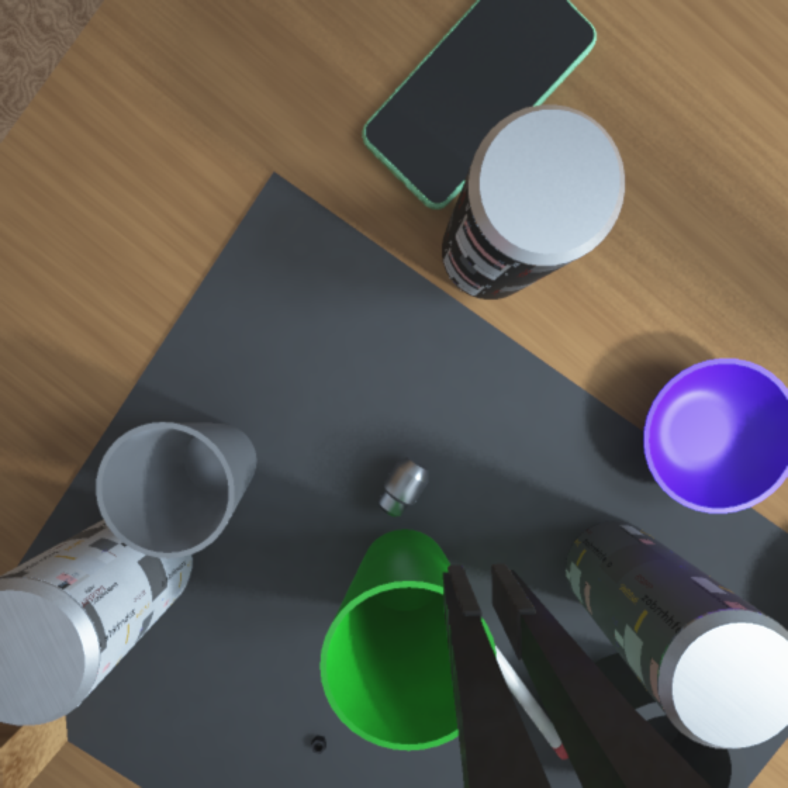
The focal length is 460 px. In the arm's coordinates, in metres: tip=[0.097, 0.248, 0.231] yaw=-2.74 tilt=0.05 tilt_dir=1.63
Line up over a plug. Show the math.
Plug: pixel (403, 486)
Going straight down, the gripper lands at: (432, 461)
Offset right in the picture ≈ -0.020 m
Offset up in the picture ≈ -0.010 m
Picture right, in the arm's axes = (cos(yaw), sin(yaw)) = (cos(-2.74), sin(-2.74)) = (-0.920, -0.391)
Picture up, in the arm's axes = (-sin(yaw), cos(yaw)) = (0.391, -0.920)
Move = offset right * picture right + offset up * picture up = -0.020 * (-0.920, -0.391) + (-0.010) * (0.391, -0.920) = (0.014, 0.017) m
Target = tip + move = (0.097, 0.248) + (0.014, 0.017) = (0.111, 0.265) m
Distance to move = sqrt(0.014^2 + 0.017^2) = 0.022 m
Lined up to begin with (within 0.02 m)? 0.022 >= 0.02, so no
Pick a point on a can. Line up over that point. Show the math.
Can: pixel (684, 636)
Going straight down, the gripper lands at: (432, 461)
Offset right in the picture ≈ 0.102 m
Offset up in the picture ≈ -0.054 m
Picture right, in the arm's axes = (cos(yaw), sin(yaw)) = (cos(-2.74), sin(-2.74)) = (-0.920, -0.391)
Picture up, in the arm's axes = (-sin(yaw), cos(yaw)) = (0.391, -0.920)
Move = offset right * picture right + offset up * picture up = 0.102 * (-0.920, -0.391) + (-0.054) * (0.391, -0.920) = (-0.115, 0.010) m
Target = tip + move = (0.097, 0.248) + (-0.115, 0.010) = (-0.018, 0.258) m
Distance to move = sqrt((-0.115)^2 + 0.010^2) = 0.115 m
Lined up to begin with (within 0.02 m)? 0.115 >= 0.02, so no
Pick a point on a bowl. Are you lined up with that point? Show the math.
Bowl: pixel (719, 435)
Going straight down, the gripper lands at: (432, 461)
Offset right in the picture ≈ 0.196 m
Offset up in the picture ≈ 0.014 m
Picture right, in the arm's axes = (cos(yaw), sin(yaw)) = (cos(-2.74), sin(-2.74)) = (-0.920, -0.391)
Picture up, in the arm's axes = (-sin(yaw), cos(yaw)) = (0.391, -0.920)
Move = offset right * picture right + offset up * picture up = 0.196 * (-0.920, -0.391) + 0.014 * (0.391, -0.920) = (-0.175, -0.090) m
Target = tip + move = (0.097, 0.248) + (-0.175, -0.090) = (-0.078, 0.158) m
Distance to move = sqrt((-0.175)^2 + (-0.090)^2) = 0.197 m
Lined up (within 0.02 m)? 0.197 >= 0.02, so no
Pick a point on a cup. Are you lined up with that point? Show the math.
Cup: pixel (394, 647)
Going straight down, the gripper lands at: (432, 461)
Offset right in the picture ≈ -0.029 m
Offset up in the picture ≈ -0.108 m
Picture right, in the arm's axes = (cos(yaw), sin(yaw)) = (cos(-2.74), sin(-2.74)) = (-0.920, -0.391)
Picture up, in the arm's axes = (-sin(yaw), cos(yaw)) = (0.391, -0.920)
Move = offset right * picture right + offset up * picture up = -0.029 * (-0.920, -0.391) + (-0.108) * (0.391, -0.920) = (-0.016, 0.111) m
Target = tip + move = (0.097, 0.248) + (-0.016, 0.111) = (0.081, 0.359) m
Distance to move = sqrt((-0.016)^2 + 0.111^2) = 0.112 m
Lined up (within 0.02 m)? 0.112 >= 0.02, so no
